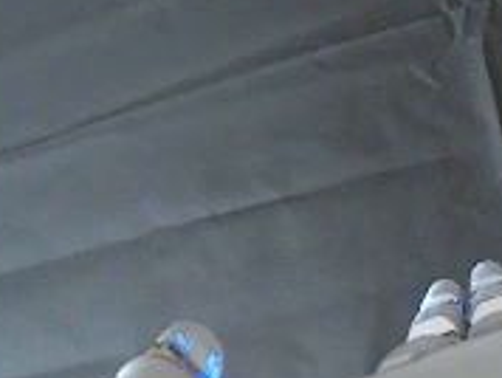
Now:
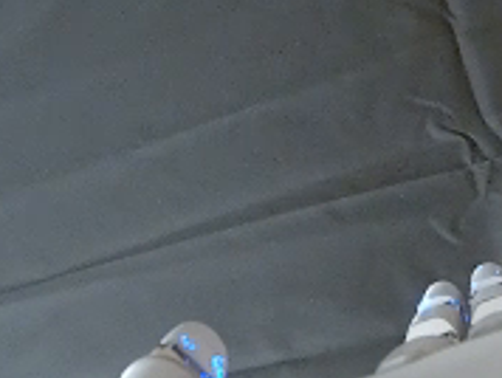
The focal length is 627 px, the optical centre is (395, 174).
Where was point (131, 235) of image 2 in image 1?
[126, 92]
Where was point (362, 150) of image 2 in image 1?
[343, 1]
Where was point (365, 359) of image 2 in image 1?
[355, 193]
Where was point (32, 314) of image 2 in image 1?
[41, 169]
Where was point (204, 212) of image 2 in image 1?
[195, 67]
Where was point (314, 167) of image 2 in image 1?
[298, 19]
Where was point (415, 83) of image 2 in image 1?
out of view
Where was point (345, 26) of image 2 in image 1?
out of view
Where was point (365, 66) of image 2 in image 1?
out of view
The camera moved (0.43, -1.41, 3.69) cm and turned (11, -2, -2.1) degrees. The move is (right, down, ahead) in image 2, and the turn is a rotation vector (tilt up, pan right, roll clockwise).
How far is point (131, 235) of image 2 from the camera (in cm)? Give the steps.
Match in image 1: (126, 92)
Lens distortion: small, but non-square pixels can throw off triangulation
Estimated depth ≈ 50.2 cm
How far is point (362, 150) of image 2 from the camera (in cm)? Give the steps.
Match in image 1: (343, 1)
Lens distortion: small, but non-square pixels can throw off triangulation
Estimated depth ≈ 48.7 cm
